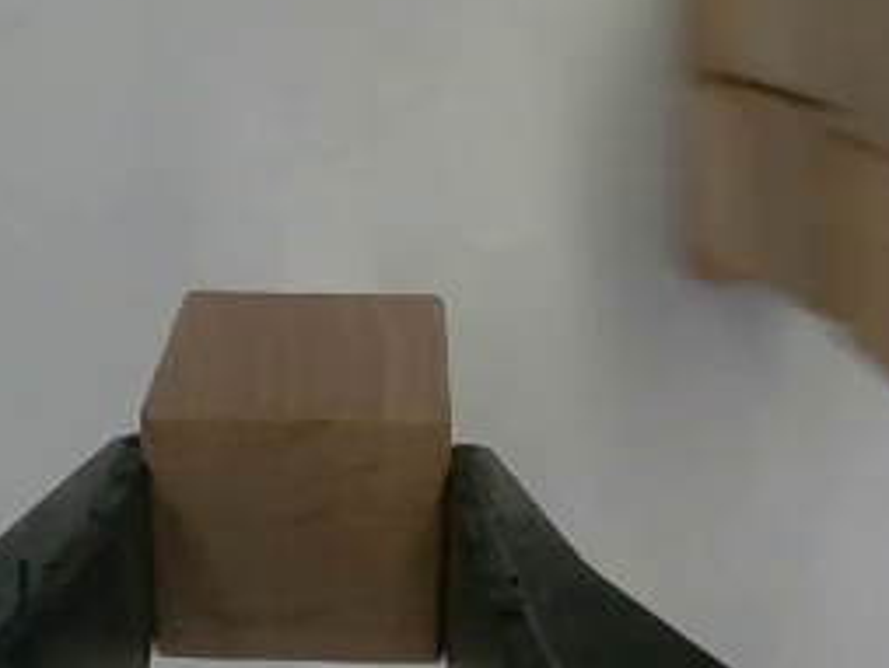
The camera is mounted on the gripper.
In this image, is the block at column 295, row 410 narrower than 1.2 cm?
no

